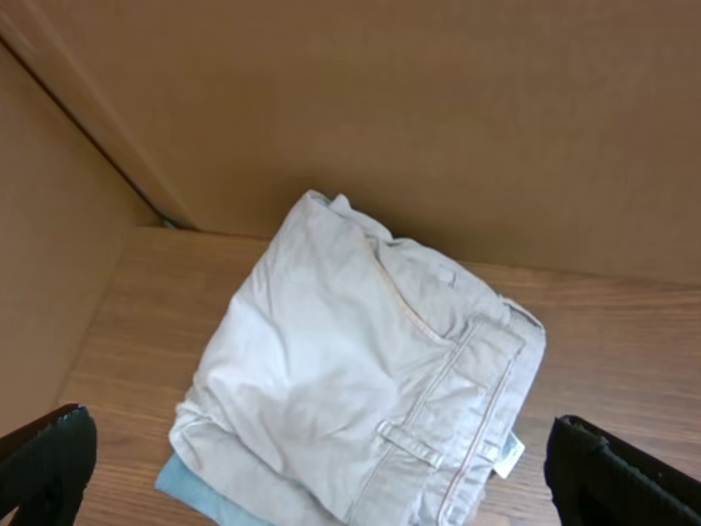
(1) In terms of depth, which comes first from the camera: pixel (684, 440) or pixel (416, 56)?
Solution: Should be pixel (416, 56).
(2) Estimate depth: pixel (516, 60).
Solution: Close to 11.5 inches.
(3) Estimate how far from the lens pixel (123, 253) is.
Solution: 23.3 inches or so.
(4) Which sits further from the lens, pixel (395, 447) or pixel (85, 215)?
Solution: Probably pixel (85, 215).
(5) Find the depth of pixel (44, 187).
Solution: Its depth is about 17.8 inches.
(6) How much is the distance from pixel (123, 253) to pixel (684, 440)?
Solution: Around 25.1 inches.
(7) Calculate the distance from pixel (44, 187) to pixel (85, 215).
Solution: Looks like 2.6 inches.
